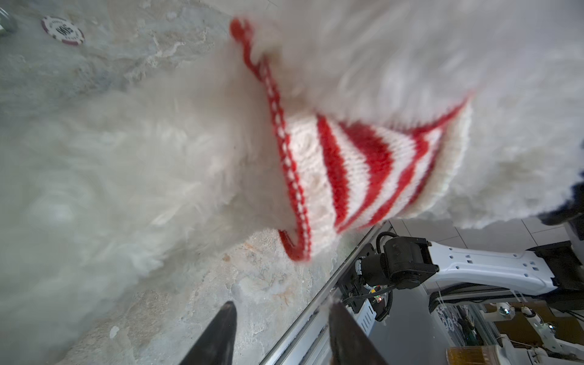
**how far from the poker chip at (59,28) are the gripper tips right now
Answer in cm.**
About 44.5 cm.

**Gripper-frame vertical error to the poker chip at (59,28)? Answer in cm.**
Up: 15.5 cm.

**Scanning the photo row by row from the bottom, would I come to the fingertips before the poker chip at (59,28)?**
Yes.

